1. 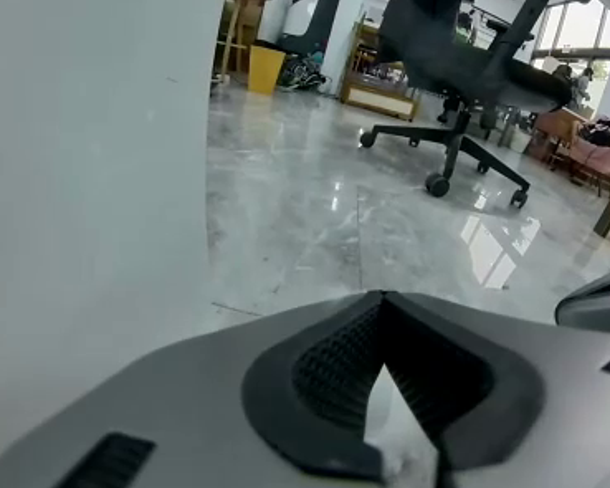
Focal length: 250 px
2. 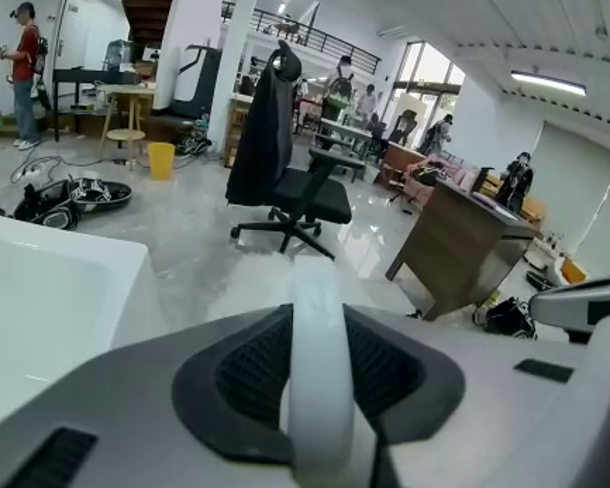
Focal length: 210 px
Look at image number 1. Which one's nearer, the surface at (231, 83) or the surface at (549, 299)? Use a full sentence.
Comparing the surface at (231, 83) with the surface at (549, 299), the nearer to the camera is the surface at (549, 299).
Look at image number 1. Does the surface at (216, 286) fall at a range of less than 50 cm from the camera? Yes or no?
yes
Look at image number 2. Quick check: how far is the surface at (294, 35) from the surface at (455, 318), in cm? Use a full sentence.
The distance separating the surface at (294, 35) and the surface at (455, 318) is roughly 783.8 cm.
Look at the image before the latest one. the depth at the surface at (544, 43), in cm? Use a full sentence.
The range from the camera to the surface at (544, 43) is 316.5 cm.
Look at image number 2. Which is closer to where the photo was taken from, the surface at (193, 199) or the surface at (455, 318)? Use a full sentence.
In the comparison between the surface at (193, 199) and the surface at (455, 318), the closer to the camera is the surface at (455, 318).
